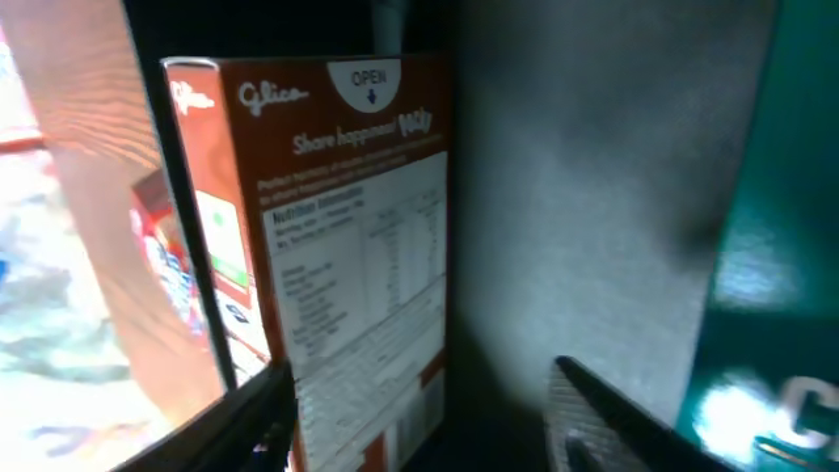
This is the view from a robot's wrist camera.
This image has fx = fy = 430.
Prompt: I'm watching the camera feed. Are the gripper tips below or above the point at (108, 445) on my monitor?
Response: above

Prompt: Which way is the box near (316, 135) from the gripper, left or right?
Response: left

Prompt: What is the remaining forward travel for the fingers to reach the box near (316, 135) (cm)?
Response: around 2.0 centimeters

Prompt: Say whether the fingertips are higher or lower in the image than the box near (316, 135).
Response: lower

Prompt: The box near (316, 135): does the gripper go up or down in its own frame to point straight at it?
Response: up

